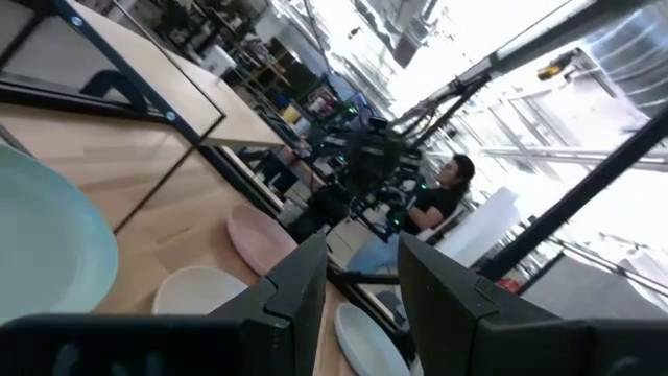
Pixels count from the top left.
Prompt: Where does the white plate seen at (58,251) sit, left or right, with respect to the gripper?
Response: Left, no doubt.

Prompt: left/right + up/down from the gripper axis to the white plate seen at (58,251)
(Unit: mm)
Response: Go 258 mm to the left and 96 mm down.

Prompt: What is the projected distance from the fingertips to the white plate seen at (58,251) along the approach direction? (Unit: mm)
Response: Around 164 mm to go.

